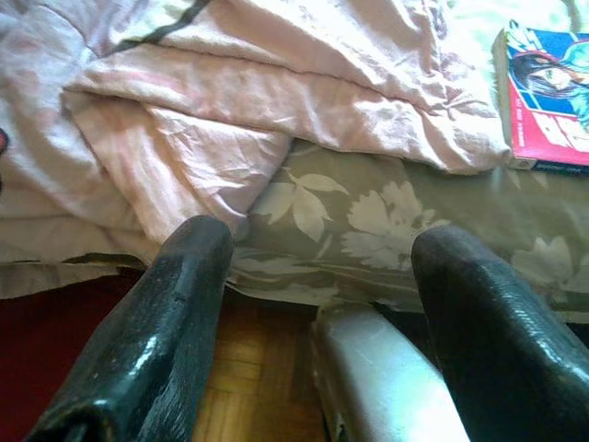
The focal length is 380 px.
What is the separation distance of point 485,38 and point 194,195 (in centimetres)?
31.0

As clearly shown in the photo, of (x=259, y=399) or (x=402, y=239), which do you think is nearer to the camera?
(x=402, y=239)

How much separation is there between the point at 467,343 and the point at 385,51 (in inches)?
11.45

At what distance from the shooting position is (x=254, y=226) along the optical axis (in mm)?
333

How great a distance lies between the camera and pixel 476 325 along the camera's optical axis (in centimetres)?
6.9

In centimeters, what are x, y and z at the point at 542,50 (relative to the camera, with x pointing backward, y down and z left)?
(-33.4, -15.8, -22.6)

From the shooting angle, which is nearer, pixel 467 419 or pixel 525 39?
pixel 467 419

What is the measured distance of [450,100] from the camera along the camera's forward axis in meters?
0.305

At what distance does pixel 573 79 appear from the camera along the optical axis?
0.322 m

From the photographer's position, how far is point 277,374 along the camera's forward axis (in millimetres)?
637

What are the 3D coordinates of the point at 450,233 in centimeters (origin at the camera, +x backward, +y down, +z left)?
(-9.0, 0.2, -3.8)

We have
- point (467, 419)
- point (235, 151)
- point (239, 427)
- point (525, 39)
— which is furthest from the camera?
point (239, 427)

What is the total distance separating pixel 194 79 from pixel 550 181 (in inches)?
11.78

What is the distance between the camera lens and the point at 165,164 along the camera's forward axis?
28.5 cm

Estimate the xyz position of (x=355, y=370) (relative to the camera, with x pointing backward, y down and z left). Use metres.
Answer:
(-0.267, 0.105, -0.044)

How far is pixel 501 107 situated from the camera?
0.309m

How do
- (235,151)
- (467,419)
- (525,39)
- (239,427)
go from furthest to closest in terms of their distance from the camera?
(239,427) > (525,39) > (235,151) > (467,419)

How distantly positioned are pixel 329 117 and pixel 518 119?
6.27 inches

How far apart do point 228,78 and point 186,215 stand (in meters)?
0.113

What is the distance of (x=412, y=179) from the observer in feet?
0.995

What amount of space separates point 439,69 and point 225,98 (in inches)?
7.12

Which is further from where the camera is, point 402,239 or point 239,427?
point 239,427

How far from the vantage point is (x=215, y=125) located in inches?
11.45
